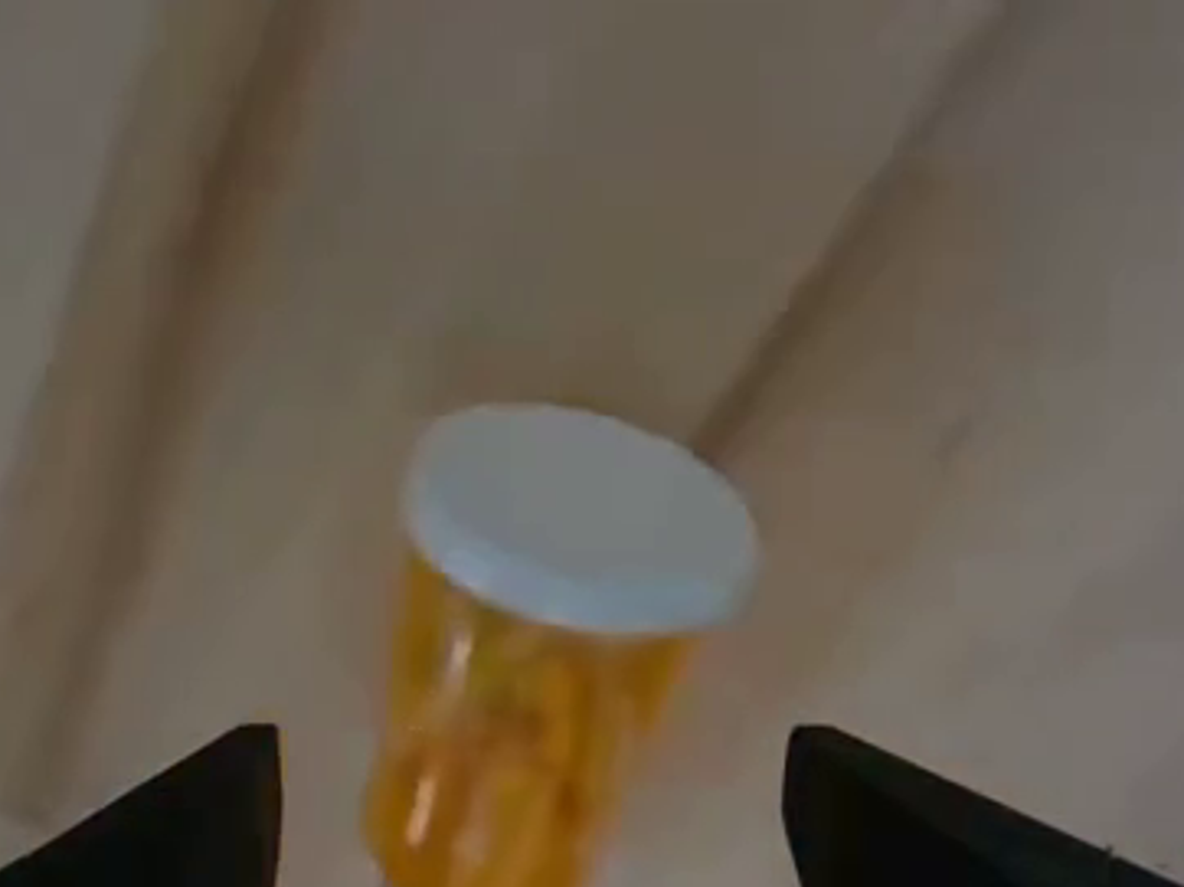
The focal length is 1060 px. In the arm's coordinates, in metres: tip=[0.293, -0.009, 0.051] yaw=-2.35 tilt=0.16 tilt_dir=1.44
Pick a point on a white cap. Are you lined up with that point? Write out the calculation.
White cap: pixel (570, 518)
Spot straight below the gripper: (559, 659)
Error right in the picture ≈ 0.001 m
Error up in the picture ≈ 0.016 m
Picture right, in the arm's axes = (cos(yaw), sin(yaw)) = (cos(-2.35), sin(-2.35)) = (-0.703, -0.711)
Picture up, in the arm's axes = (-sin(yaw), cos(yaw)) = (0.711, -0.703)
Move = error right × picture right + error up × picture up = 0.001 × (-0.703, -0.711) + 0.016 × (0.711, -0.703) = (0.011, -0.012) m
Target = tip + move = (0.293, -0.009) + (0.011, -0.012) = (0.304, -0.021) m
Length of the move = √(0.011² + (-0.012)²) = 0.016 m
Lined up (within 0.02 m)? 0.016 < 0.02, so yes
